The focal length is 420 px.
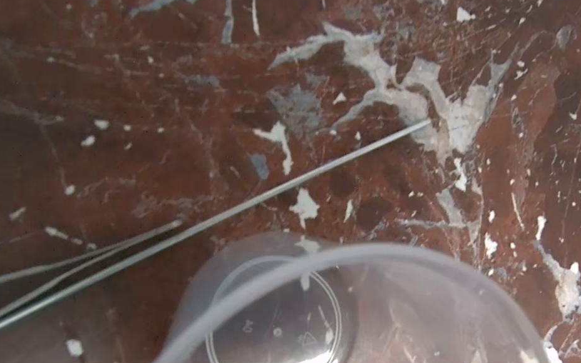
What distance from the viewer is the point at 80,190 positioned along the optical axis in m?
0.142

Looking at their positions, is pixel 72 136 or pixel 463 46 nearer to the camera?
pixel 72 136

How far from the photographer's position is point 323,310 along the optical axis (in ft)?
0.494

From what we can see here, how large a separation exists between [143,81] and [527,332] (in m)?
0.176

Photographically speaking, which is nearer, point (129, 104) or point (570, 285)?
point (129, 104)

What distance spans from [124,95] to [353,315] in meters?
0.100

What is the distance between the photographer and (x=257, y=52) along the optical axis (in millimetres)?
153

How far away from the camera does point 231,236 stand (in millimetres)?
149

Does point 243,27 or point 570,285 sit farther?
point 570,285

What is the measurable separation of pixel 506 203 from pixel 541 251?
2.9 centimetres

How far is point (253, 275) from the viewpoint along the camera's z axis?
0.148 m

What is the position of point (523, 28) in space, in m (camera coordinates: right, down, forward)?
(0.098, -0.060, 0.173)

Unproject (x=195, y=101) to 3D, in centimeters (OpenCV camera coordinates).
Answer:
(-2.8, -2.3, 14.9)

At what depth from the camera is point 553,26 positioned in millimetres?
176

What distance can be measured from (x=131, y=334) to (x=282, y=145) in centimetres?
7.6

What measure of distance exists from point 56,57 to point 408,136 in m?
0.114

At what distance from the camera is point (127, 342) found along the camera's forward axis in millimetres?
142

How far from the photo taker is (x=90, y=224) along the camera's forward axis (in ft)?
0.465

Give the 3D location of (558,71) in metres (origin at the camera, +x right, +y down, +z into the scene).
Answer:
(0.118, -0.046, 0.176)

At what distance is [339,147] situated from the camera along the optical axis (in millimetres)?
157

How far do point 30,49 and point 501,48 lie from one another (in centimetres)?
16.2
